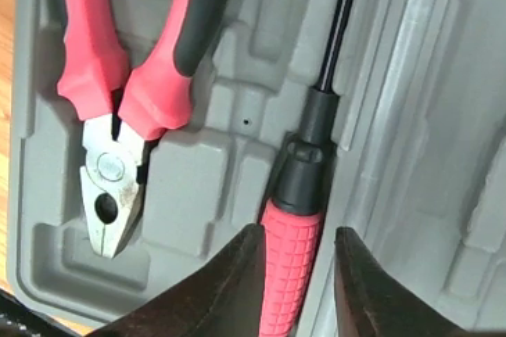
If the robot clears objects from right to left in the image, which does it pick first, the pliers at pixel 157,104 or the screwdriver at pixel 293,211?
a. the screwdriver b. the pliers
a
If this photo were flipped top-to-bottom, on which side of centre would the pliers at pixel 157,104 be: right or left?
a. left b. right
a
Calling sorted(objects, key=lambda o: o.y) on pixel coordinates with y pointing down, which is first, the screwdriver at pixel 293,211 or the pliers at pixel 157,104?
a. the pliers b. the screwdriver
a
